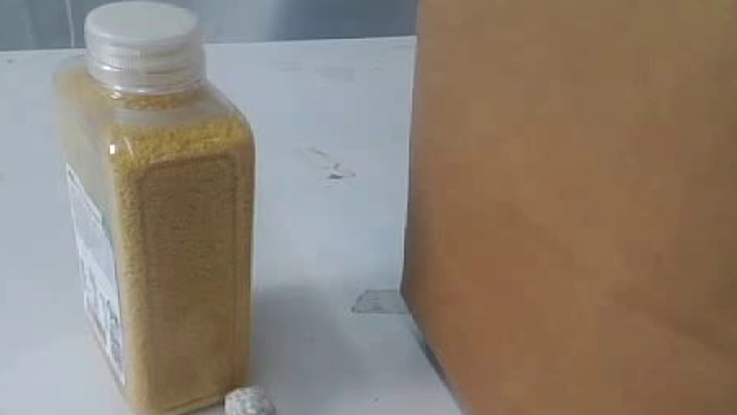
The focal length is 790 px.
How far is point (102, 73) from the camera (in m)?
0.27
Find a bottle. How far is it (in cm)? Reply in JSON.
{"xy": [160, 150], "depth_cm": 26.5}
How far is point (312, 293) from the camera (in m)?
0.42
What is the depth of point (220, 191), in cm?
28.2
